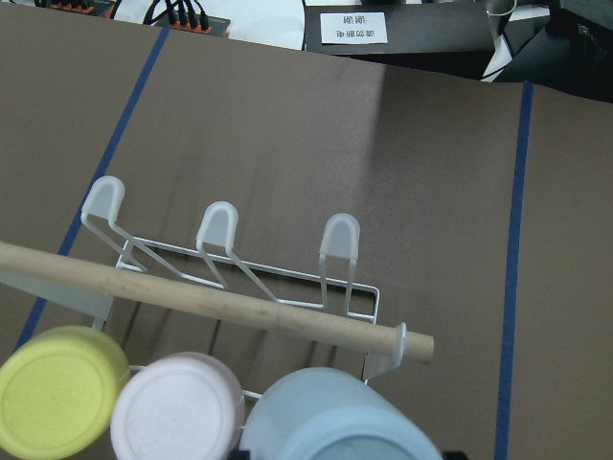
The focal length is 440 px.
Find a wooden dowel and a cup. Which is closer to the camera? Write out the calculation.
Wooden dowel: at (339, 331), depth: about 20.2 cm
Cup: at (320, 414), depth: about 13.8 cm
Compare the depths: 13.8 < 20.2
Closer to the camera: cup
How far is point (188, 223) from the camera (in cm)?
41.4
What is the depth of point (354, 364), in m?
0.365
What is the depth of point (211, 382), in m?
0.213
